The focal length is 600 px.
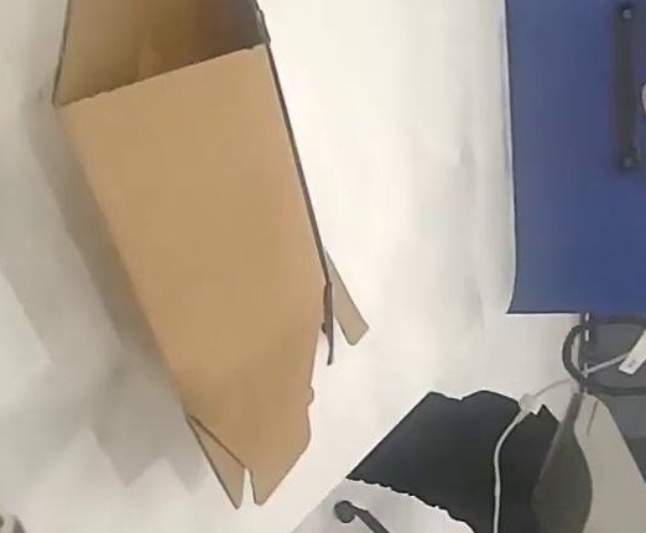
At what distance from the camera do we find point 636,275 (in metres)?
0.57

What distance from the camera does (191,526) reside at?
20.8cm

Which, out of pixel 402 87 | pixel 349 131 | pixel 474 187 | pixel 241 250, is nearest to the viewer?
pixel 241 250

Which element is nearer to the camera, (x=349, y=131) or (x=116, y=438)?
(x=116, y=438)

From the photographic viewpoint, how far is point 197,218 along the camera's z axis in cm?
17.4

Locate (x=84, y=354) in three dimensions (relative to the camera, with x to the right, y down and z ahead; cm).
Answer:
(-7.2, 2.6, 17.5)

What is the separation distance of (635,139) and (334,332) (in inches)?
15.06

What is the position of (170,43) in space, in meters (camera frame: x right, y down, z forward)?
(-0.052, -0.075, 0.216)

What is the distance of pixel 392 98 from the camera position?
0.37 m

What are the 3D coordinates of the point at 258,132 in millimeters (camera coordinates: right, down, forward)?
(-20, -41, 195)

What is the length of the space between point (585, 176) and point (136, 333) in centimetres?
50.0

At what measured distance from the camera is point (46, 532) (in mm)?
157

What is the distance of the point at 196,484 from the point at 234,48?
0.17 metres

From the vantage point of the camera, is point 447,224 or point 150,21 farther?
point 447,224

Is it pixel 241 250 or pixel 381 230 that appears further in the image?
pixel 381 230

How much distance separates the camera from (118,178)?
15.1 cm

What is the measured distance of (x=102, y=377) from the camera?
7.06 inches

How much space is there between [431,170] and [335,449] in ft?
0.69

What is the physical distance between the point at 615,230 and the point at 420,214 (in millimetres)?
268

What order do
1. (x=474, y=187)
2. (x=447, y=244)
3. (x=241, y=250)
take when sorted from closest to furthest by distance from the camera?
(x=241, y=250), (x=447, y=244), (x=474, y=187)

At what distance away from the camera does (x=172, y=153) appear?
0.17m

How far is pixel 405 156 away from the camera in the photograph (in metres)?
0.39

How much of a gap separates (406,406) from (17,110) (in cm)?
28.7
